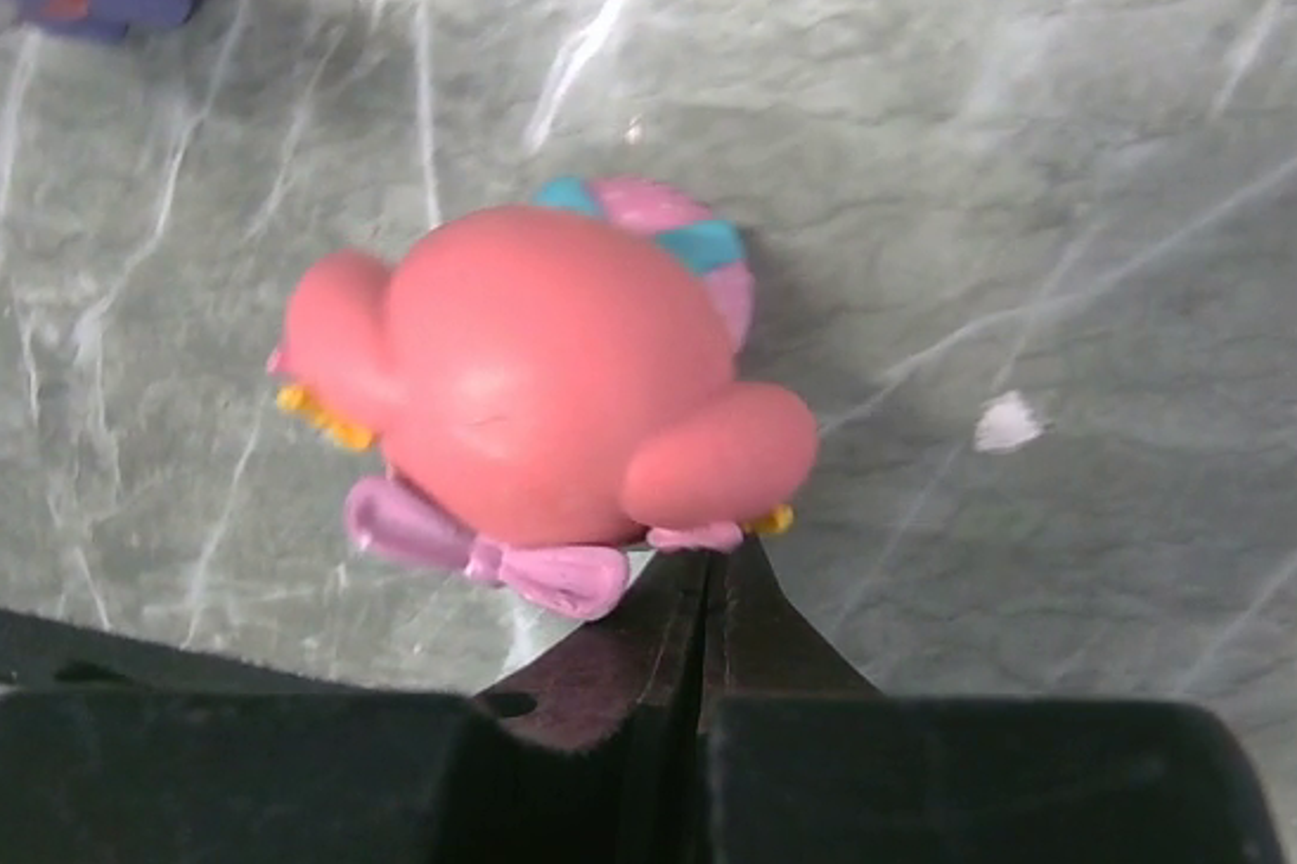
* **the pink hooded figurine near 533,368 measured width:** 0.049 metres
